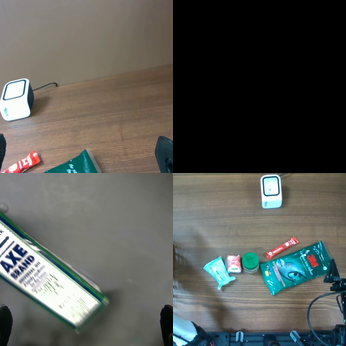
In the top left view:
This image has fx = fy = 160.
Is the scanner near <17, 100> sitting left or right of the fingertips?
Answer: left
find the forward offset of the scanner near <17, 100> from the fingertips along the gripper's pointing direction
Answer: 0.329 meters
